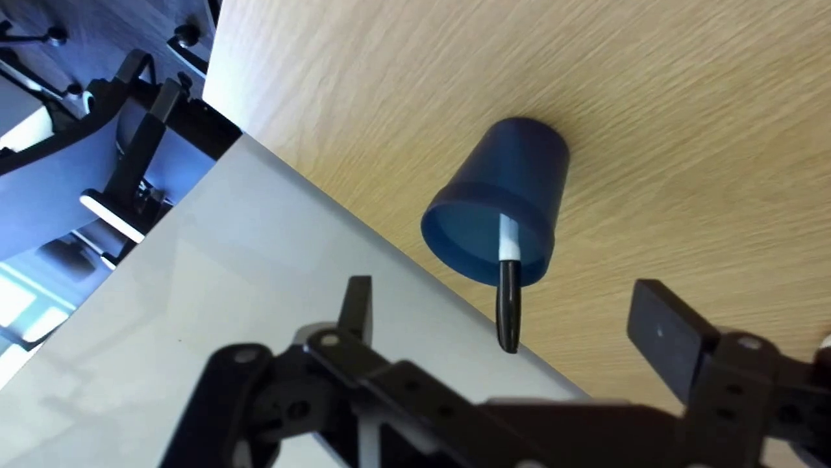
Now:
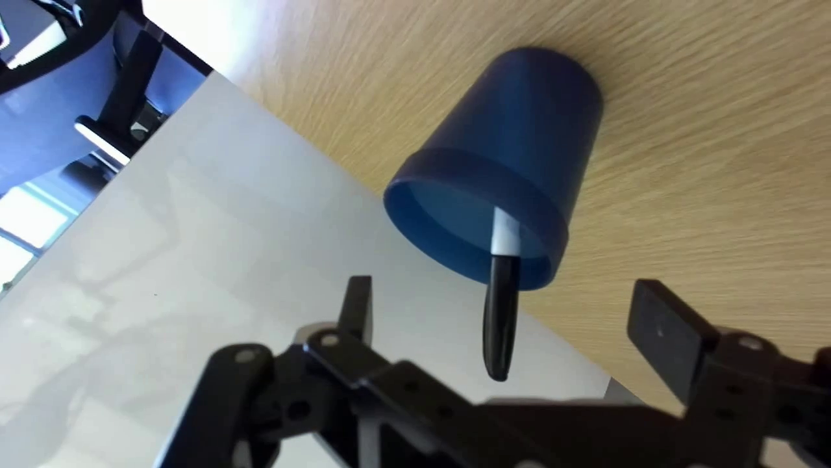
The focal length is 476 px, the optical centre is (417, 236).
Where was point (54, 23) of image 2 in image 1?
[41, 111]
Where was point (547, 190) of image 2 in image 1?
[538, 206]
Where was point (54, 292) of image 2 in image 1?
[90, 339]
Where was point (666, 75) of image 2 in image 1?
[609, 133]
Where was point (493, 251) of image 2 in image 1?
[501, 257]
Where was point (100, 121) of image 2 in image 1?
[105, 193]
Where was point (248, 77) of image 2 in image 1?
[288, 144]
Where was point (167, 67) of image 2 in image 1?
[168, 146]
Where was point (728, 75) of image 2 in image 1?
[648, 132]
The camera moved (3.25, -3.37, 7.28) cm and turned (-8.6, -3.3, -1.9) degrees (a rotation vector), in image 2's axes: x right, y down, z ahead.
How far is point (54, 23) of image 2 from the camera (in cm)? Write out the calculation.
Same point in image 1: (41, 111)
Lens distortion: small
Corrected for the turn = (41, 111) rotated by (8.6, 3.3, 1.9) degrees = (71, 26)
Disparity in x = 71 - 54 = 17 px
Pixels from centre = 71 - 417 = -346 px
Depth = (focal length * move right - pixels from centre * move ahead) / disparity = (476 * 3.25 - (-346) * 7.28) / 17 = (1547 - (-2518.88)) / 17 = 4065.88 / 17 = 239.2 cm
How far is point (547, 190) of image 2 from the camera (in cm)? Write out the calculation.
Same point in image 1: (538, 206)
Lens distortion: small
Corrected for the turn = (538, 206) rotated by (8.6, 3.3, 1.9) degrees = (573, 137)
Disparity in y = 137 - 190 = -53 px
Pixels from centre = 137 - 236 = -99 px
Depth = (focal length * move down - pixels from centre * move ahead) / disparity = (476 * (-3.37) - (-99) * 7.28) / (-53) = (-1604.12 - (-720.72)) / (-53) = -883.4 / (-53) = 16.7 cm
